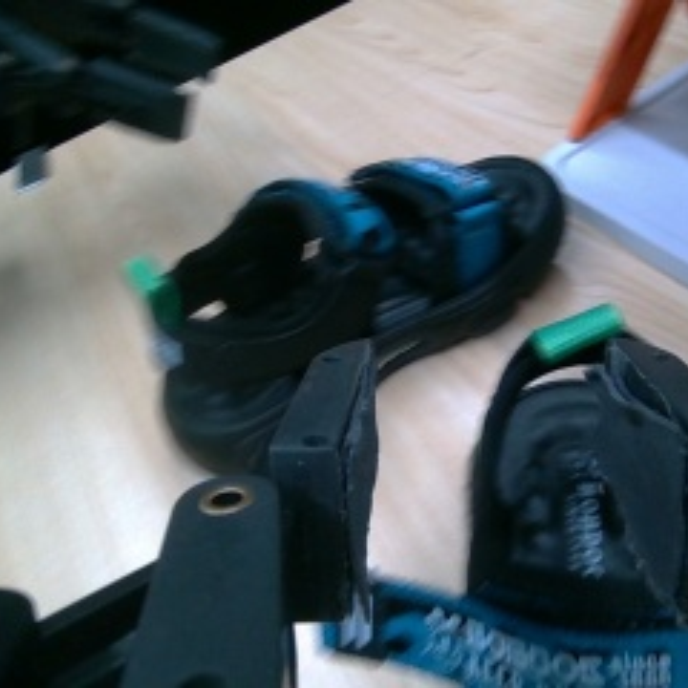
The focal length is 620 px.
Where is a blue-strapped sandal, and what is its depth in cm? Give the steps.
Location: (454, 219)
Edges: (291, 182), (397, 366)
Apparent span = sqrt((397 - 291)^2 + (366 - 182)^2) = 212 px
True span: about 8.2 cm
Depth = focal length * true span / apparent span = 620 * 8.2 / 212 = 24.0 cm
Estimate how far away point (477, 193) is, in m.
0.240
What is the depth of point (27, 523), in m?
0.252
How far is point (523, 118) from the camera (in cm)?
36.2
